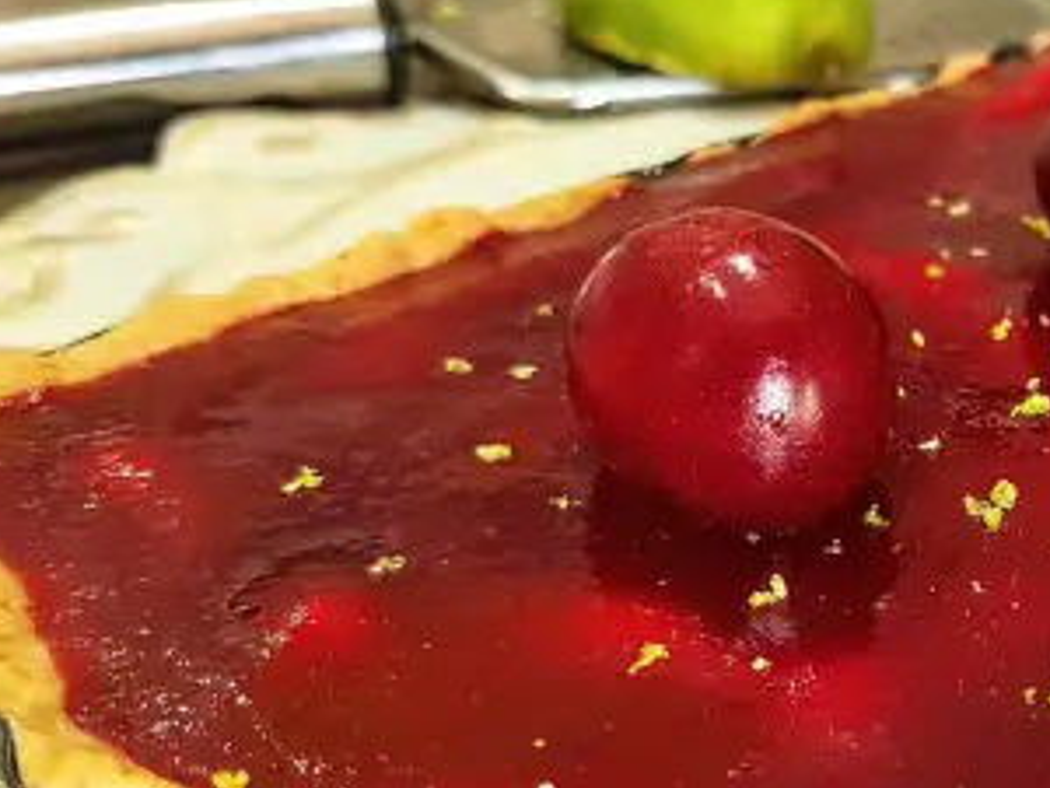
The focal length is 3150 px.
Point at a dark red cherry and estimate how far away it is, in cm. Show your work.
Position in the image: (733, 369)
Edge pixels: (603, 260), (866, 481)
Size in pixels = √((866 − 603)² + (481 − 260)²) = 344 px
Actual size ≈ 2.3 cm
Depth = focal length × actual size / size in pixels = 3150 × 2.3 / 344 = 21.1 cm
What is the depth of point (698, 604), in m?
0.208
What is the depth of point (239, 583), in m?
0.207
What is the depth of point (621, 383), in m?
0.212
